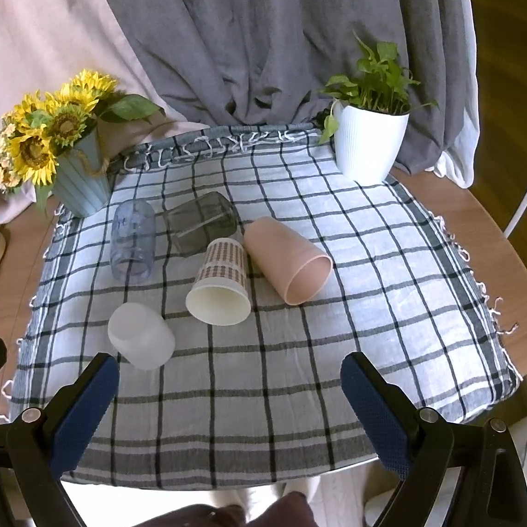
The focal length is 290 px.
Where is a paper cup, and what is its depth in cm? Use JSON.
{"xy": [218, 300], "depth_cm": 31.9}
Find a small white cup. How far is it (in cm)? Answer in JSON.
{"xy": [141, 336], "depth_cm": 28.1}
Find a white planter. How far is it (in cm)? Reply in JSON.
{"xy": [367, 137], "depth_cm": 39.0}
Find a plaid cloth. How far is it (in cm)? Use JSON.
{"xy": [246, 404], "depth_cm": 28.0}
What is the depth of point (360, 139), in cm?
40.2
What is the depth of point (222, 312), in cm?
33.2
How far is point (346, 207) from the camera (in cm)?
43.8
